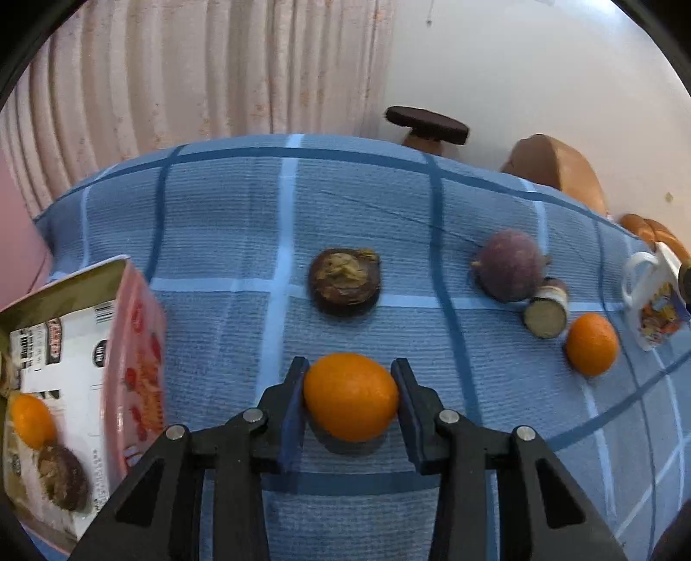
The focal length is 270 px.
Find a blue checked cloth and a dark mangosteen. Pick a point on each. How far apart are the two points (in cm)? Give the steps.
Blue checked cloth: pixel (242, 207), depth ≈ 16.5 cm
Dark mangosteen: pixel (344, 281), depth ≈ 13.8 cm
Gap in the image plane ≈ 8.8 cm
Depth gap = 16.5 - 13.8 = 2.7 cm
Total distance = sqrt(gap in the image plane^2 + depth gap^2) = sqrt(8.8^2 + 2.7^2) = 9.2 cm
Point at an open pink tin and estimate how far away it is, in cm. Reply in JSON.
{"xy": [134, 345], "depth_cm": 9.1}
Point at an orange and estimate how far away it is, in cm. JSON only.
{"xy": [351, 399], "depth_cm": 9.0}
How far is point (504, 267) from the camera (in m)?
0.146
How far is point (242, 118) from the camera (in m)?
0.912
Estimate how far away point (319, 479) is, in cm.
9.3
